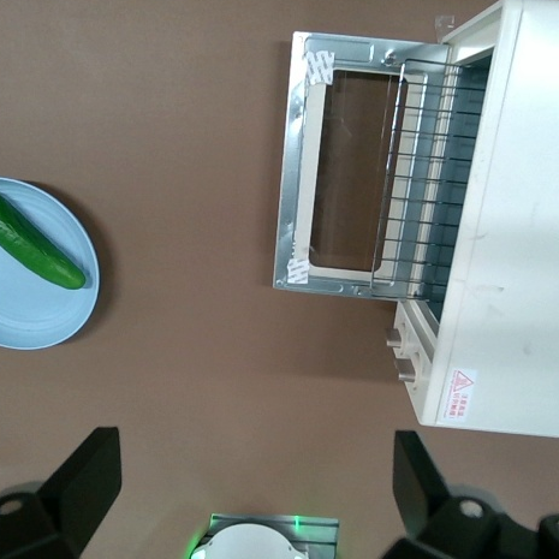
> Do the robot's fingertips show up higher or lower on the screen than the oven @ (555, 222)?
Lower
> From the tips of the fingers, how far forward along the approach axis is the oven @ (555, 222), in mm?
Approximately 217 mm
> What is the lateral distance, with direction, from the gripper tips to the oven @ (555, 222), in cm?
Right 21.3 cm
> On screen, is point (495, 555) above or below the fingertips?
Below
